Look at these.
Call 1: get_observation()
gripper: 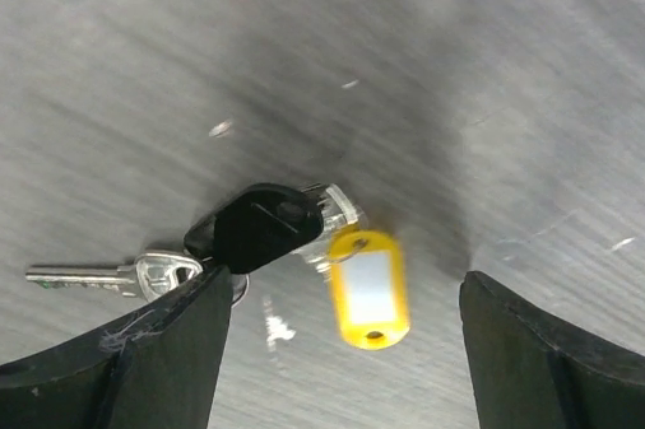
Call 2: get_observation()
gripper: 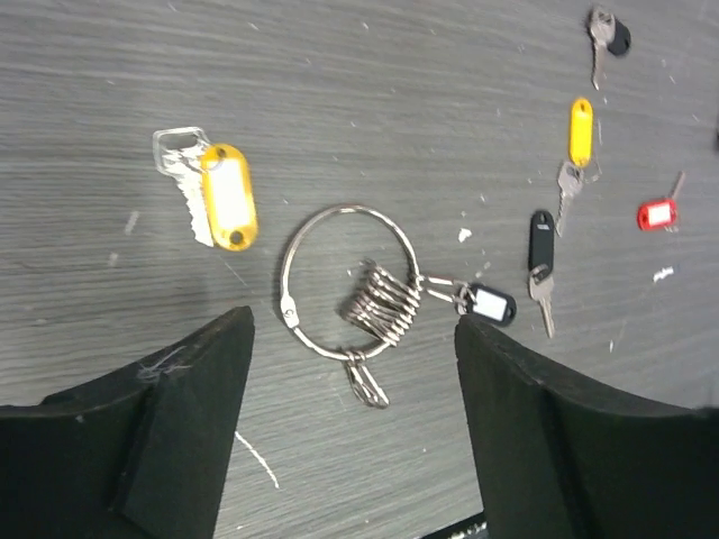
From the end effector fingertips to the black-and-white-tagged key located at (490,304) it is 16 cm.
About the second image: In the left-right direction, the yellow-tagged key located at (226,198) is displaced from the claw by 6 cm left.
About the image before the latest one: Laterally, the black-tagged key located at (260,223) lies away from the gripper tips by 2 cm left.
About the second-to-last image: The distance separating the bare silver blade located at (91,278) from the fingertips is 8 cm.
